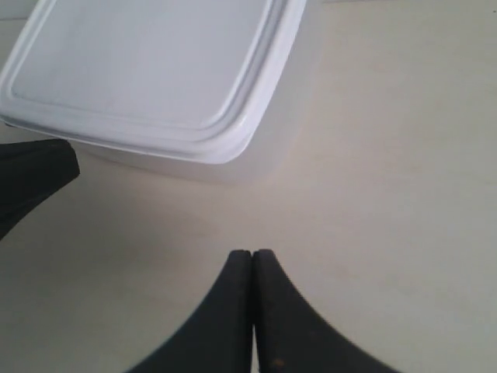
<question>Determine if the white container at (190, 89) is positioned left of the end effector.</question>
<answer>yes</answer>
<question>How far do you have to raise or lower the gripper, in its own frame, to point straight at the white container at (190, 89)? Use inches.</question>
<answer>1.8in up</answer>
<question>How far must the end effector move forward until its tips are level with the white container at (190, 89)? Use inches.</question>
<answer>3.5in</answer>
